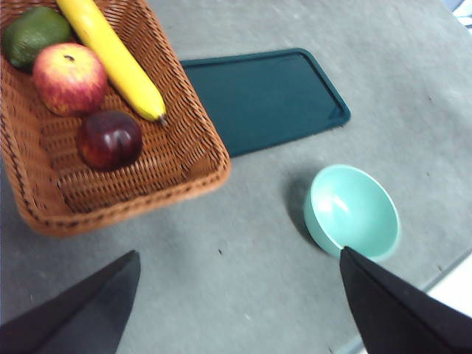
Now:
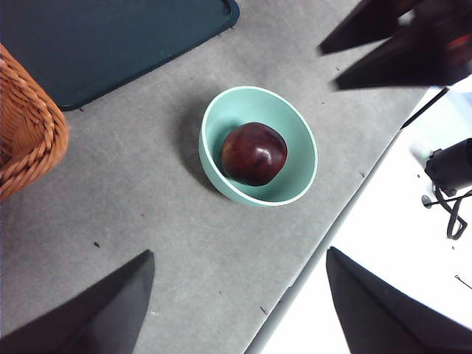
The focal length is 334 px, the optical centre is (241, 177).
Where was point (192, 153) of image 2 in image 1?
[297, 207]
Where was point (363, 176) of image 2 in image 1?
[440, 269]
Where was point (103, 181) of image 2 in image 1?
[233, 210]
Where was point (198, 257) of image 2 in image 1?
[286, 287]
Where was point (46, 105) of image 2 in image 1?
[222, 150]
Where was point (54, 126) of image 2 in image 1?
[224, 163]
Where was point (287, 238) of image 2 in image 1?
hidden
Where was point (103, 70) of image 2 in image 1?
[249, 138]
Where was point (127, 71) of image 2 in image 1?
[264, 142]
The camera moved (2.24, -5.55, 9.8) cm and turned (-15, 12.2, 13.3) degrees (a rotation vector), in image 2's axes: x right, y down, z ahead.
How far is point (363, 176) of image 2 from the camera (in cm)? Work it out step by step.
Match in image 1: (440, 269)
Lens distortion: small
Corrected for the turn = (440, 269) rotated by (15, -12.2, -13.3) degrees = (355, 141)
Disparity in y = 141 − 176 = -35 px
Pixels from centre = 141 − 177 = -36 px
Depth = (focal length × move down − pixels from centre × move ahead) / disparity = (334 × (-5.55) − (-36) × 9.8) / (-35) = (-1853.7 − (-352.8)) / (-35) = -1500.9 / (-35) = 42.9 cm
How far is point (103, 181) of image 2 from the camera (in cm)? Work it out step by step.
Match in image 1: (233, 210)
Lens distortion: small
Corrected for the turn = (233, 210) rotated by (15, -12.2, -13.3) degrees = (158, 132)
Disparity in x = 158 − 103 = 55 px
Pixels from centre = 158 − 241 = -83 px
Depth = (focal length × move right − pixels from centre × move ahead) / disparity = (334 × 2.24 − (-83) × 9.8) / 55 = (748.16 − (-813.4)) / 55 = 1561.56 / 55 = 28.4 cm
